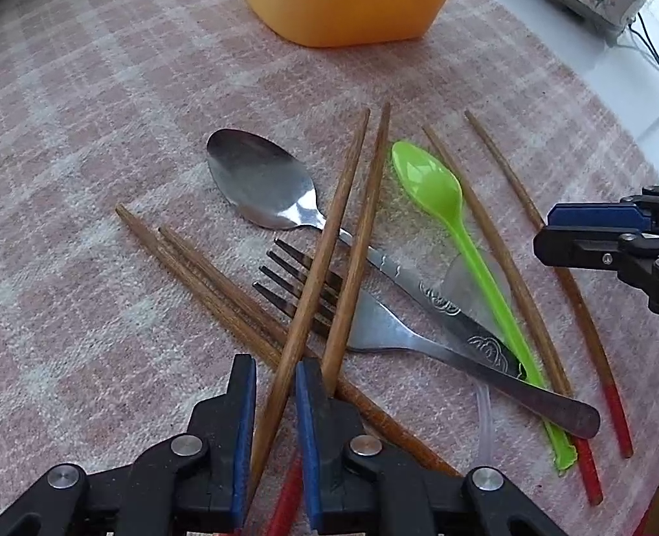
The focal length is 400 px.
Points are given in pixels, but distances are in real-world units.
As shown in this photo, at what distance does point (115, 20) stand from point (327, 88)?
139 mm

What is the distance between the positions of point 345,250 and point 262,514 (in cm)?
10.6

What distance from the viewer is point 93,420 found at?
11.4cm

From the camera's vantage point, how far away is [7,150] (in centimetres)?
13.8

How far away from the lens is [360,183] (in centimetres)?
17.7

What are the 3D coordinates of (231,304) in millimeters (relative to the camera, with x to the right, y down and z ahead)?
(-36, 13, 142)

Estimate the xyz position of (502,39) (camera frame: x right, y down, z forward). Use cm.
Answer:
(15.3, -18.9, 27.4)

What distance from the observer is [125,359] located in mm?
126

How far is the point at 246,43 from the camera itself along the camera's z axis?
19.5 cm

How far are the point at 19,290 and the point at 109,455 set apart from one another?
7.4cm

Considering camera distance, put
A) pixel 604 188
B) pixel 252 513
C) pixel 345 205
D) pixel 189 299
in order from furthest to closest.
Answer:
pixel 604 188, pixel 345 205, pixel 189 299, pixel 252 513

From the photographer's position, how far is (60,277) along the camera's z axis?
0.128 metres

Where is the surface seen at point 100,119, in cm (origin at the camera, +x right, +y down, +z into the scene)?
(-10.5, -7.1, 15.6)

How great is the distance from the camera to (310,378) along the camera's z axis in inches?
4.16

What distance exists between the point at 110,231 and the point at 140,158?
3.7 cm

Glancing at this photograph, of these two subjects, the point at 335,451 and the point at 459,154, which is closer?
the point at 335,451

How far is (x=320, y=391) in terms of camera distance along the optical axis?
99mm

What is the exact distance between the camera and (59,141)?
0.147 meters

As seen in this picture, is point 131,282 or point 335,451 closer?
point 335,451

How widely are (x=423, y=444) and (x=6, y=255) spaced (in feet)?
0.603

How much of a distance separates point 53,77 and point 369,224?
182 millimetres

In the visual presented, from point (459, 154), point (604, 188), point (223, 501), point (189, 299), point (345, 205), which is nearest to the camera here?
point (223, 501)

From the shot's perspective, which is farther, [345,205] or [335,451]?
[345,205]
